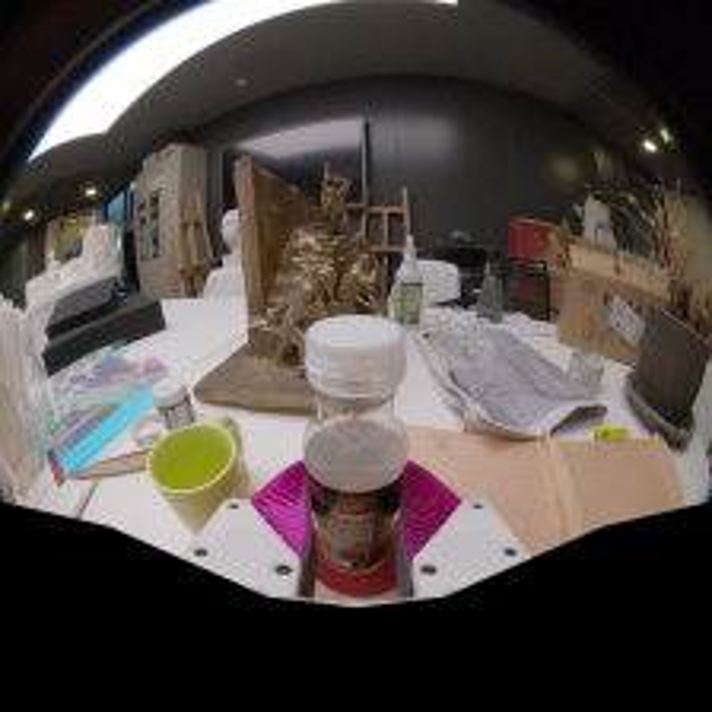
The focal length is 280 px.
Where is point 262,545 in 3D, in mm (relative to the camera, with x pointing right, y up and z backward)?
(-31, -61, -69)

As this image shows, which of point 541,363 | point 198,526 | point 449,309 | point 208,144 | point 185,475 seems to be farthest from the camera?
point 208,144

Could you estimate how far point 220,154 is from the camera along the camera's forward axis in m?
2.064

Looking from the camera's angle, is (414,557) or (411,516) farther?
(411,516)

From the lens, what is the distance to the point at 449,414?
0.369 m

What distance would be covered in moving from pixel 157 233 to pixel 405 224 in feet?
8.770

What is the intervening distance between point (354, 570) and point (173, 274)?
9.793ft

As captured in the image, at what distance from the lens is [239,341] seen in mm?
630

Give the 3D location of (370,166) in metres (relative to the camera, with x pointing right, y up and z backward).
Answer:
(0.107, 1.593, -1.965)

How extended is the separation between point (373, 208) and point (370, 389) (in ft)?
7.615

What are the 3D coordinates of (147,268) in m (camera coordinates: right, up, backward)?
(-2.527, 1.034, -2.491)

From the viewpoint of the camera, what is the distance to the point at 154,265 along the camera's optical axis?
8.019ft

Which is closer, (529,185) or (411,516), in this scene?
(411,516)

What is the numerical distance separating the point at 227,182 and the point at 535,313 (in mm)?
3009

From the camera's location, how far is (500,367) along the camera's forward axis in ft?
1.542

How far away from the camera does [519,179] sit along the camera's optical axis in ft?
5.513

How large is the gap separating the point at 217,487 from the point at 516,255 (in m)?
1.995

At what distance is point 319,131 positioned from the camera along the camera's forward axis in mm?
1830

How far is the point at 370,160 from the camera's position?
1.942m

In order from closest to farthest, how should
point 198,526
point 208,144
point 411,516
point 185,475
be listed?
point 411,516 → point 198,526 → point 185,475 → point 208,144

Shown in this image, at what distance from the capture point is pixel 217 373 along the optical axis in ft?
1.371

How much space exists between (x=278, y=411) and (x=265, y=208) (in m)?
0.350

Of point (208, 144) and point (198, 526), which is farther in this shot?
point (208, 144)
